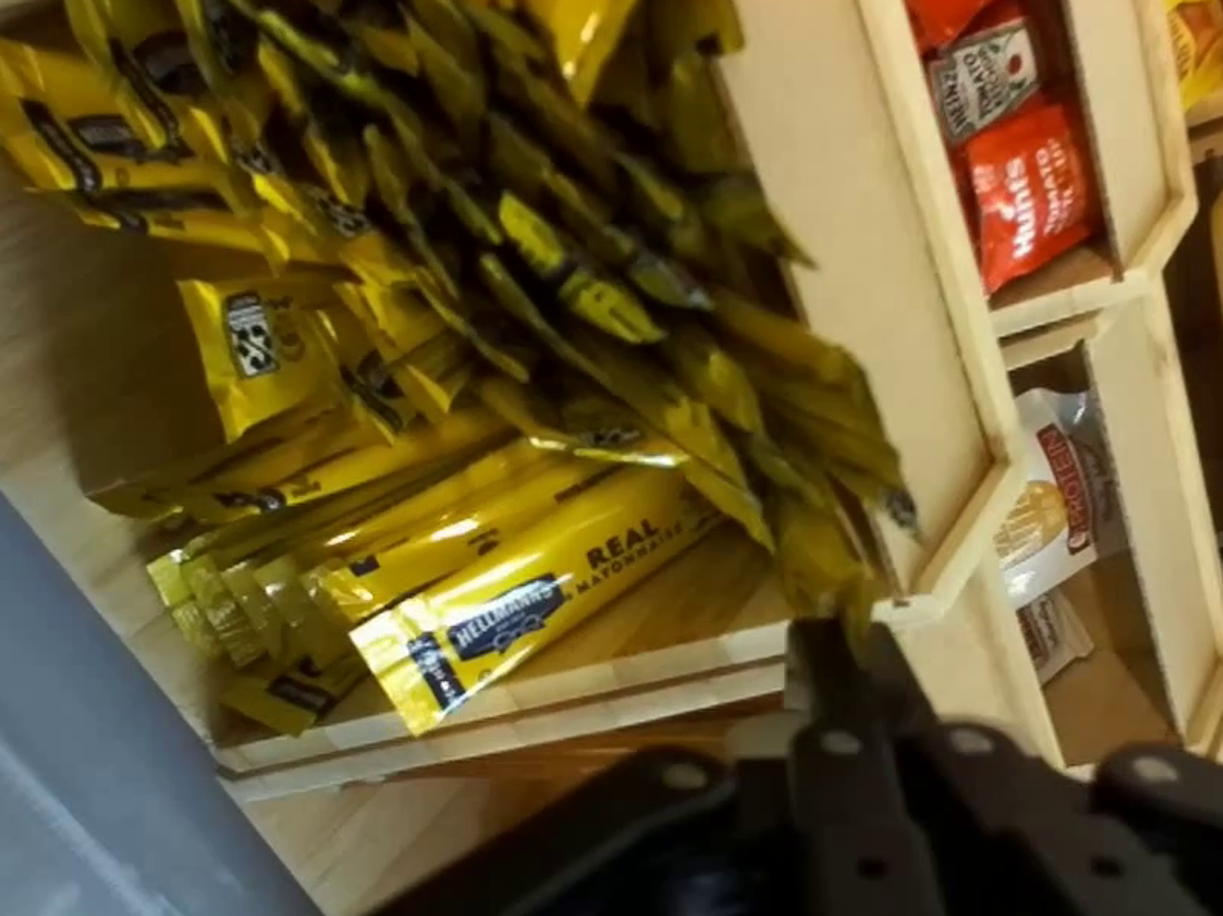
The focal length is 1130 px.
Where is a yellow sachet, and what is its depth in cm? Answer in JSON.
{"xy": [470, 629], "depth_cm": 23.7}
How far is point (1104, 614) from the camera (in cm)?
39.1
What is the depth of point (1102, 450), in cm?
34.7
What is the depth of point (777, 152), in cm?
17.2
